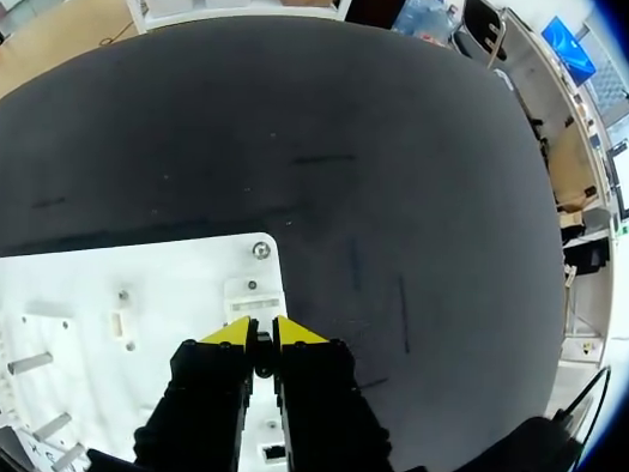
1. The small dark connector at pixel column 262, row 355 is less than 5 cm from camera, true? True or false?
false
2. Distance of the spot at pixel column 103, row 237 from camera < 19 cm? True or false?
true
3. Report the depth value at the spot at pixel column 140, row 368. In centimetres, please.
10.8 cm
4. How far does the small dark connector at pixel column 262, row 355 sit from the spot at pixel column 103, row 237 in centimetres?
12.4 cm
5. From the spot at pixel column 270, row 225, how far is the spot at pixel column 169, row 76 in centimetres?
14.8 cm
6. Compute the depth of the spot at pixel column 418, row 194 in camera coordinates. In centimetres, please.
17.8 cm
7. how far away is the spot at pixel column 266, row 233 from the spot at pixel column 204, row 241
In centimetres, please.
3.6 cm
